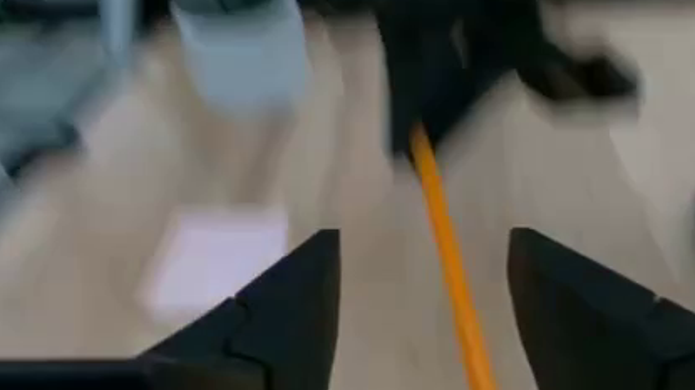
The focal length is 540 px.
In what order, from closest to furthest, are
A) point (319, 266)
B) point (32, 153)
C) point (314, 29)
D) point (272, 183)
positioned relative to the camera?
point (319, 266), point (272, 183), point (32, 153), point (314, 29)

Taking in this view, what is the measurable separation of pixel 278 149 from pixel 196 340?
343mm

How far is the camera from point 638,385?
0.207ft

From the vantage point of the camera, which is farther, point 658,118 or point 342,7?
point 342,7

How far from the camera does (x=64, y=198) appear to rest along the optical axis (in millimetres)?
390

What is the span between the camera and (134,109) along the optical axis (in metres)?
0.471

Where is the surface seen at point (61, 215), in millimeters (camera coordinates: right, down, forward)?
(-194, 13, 376)

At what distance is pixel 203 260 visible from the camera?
0.327m

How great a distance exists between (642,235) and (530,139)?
0.104m

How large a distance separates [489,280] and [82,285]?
0.233 metres

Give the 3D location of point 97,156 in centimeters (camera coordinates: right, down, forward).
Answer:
(-19.2, -3.0, 42.4)

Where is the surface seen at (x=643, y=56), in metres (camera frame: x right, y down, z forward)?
(0.252, -0.118, 0.441)

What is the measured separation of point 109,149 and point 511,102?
1.033 ft

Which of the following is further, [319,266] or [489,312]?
[489,312]

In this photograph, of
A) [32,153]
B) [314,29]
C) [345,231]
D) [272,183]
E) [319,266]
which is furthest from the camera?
[314,29]

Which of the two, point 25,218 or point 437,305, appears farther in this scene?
point 25,218

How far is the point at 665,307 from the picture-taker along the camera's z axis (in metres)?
0.070

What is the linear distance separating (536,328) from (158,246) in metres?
0.292

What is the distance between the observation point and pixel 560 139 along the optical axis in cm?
37.1

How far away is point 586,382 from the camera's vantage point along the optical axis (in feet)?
0.248

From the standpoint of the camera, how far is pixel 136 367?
37 millimetres

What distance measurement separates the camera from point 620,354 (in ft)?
0.218

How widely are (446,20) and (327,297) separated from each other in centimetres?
17.4
